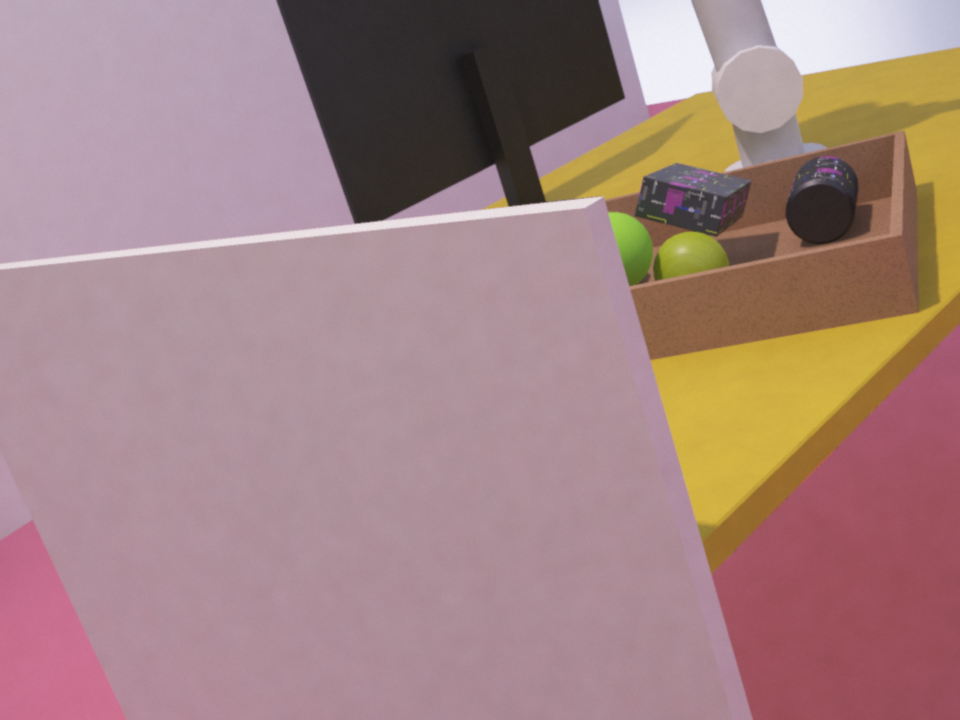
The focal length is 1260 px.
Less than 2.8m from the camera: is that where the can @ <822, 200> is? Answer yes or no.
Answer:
yes
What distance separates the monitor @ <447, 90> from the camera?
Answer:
Somewhere near 1.80m.
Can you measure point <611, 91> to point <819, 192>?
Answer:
Somewhere around 0.74m.
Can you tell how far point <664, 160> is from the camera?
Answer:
Approximately 2.08m.
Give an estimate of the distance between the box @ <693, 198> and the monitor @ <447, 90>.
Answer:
Close to 0.60m.
